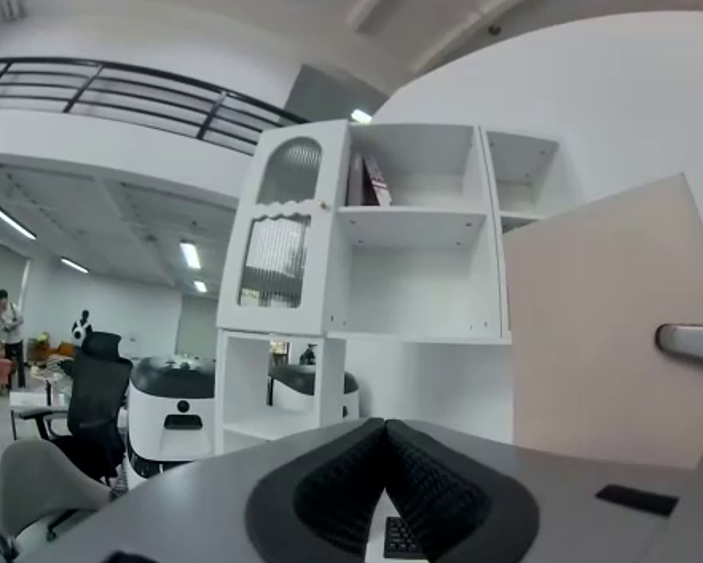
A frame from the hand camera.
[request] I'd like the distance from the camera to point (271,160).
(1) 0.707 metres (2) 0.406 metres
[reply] (1)
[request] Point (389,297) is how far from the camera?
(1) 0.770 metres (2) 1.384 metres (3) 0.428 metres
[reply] (1)
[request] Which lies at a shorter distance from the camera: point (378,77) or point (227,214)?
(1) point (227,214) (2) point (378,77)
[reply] (1)
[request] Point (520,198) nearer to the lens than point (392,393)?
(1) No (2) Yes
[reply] (2)
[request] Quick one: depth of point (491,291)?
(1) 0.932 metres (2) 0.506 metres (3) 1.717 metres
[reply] (2)
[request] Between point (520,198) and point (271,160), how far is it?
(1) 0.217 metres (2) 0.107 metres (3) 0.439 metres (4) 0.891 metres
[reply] (4)
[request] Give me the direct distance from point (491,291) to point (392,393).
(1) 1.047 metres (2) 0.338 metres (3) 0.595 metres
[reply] (1)
